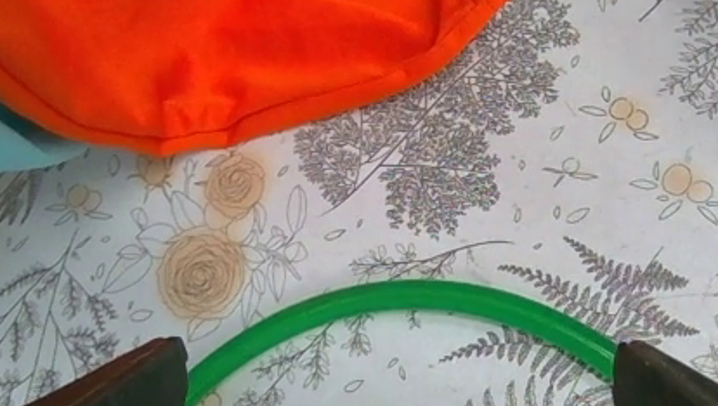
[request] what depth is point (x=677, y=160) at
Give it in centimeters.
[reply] ~28.9 cm
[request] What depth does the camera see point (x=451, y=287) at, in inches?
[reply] ~11.2 in
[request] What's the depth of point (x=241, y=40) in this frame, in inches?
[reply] ~13.3 in
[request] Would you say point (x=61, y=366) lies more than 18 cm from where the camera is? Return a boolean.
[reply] True
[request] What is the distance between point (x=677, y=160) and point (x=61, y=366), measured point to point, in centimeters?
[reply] ~26.8 cm
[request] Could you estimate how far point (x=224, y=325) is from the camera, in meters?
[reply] ~0.310 m
